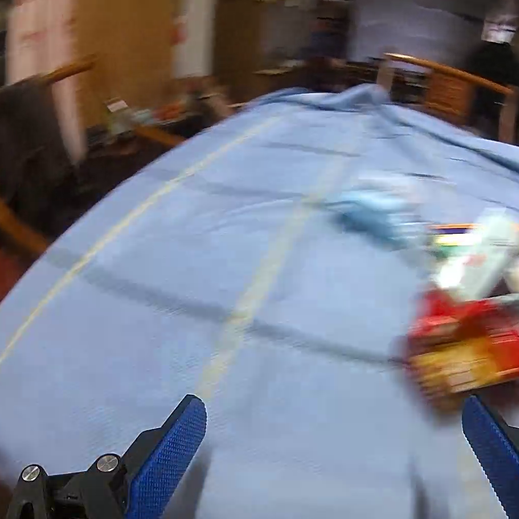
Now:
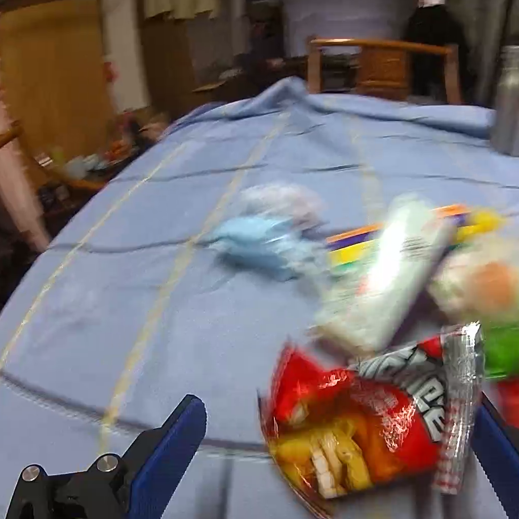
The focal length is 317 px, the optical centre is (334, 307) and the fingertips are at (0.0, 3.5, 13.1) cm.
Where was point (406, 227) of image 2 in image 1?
[497, 230]
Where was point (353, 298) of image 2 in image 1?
[462, 267]
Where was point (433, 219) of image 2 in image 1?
[513, 229]
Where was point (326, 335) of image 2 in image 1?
[438, 289]
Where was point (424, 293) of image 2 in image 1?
[500, 277]
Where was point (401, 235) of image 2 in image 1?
[493, 234]
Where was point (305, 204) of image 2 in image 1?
[419, 195]
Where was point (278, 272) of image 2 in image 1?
[386, 241]
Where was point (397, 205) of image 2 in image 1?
[487, 214]
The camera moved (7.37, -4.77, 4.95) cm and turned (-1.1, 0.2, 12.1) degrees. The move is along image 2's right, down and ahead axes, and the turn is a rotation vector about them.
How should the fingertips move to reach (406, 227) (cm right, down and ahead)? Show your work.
In image 1: (497, 230)
Lens distortion: too large to triangulate
Depth ≈ 17.9 cm
Right of the camera ≈ 4.3 cm
Down from the camera ≈ -4.7 cm
Offset = (right, down, depth) − fingertips = (4.3, -4.7, 17.9) − (0.0, 3.5, 13.1) = (4.3, -8.2, 4.8) cm
Between the fingers? no
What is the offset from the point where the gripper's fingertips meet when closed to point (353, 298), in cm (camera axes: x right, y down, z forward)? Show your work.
In image 1: (462, 267)
Lens distortion: too large to triangulate
Depth ≈ 16.8 cm
Right of the camera = (x − centre x) × depth / focal length = (353 − 334) × 16.8 / 317 = 1.0 cm
Down from the camera = (y − centre y) × depth / focal length = (298 − 307) × 16.8 / 317 = -0.5 cm
Offset = (right, down, depth) − fingertips = (1.0, -0.5, 16.8) − (0.0, 3.5, 13.1) = (1.0, -4.0, 3.7) cm
Between the fingers? no
